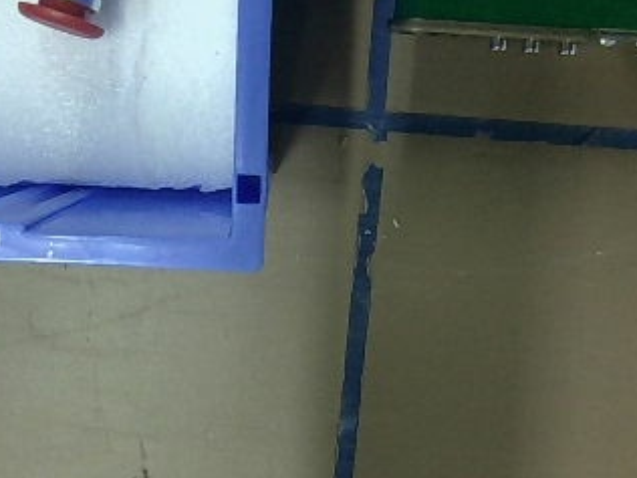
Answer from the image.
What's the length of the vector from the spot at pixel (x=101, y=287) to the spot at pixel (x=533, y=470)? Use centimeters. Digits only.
23.8

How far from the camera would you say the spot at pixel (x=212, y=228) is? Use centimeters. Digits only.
35.1

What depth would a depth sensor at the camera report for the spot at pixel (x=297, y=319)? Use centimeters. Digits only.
47.3

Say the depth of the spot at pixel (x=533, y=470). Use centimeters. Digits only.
48.9

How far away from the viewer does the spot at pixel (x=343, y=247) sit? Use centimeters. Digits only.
46.8

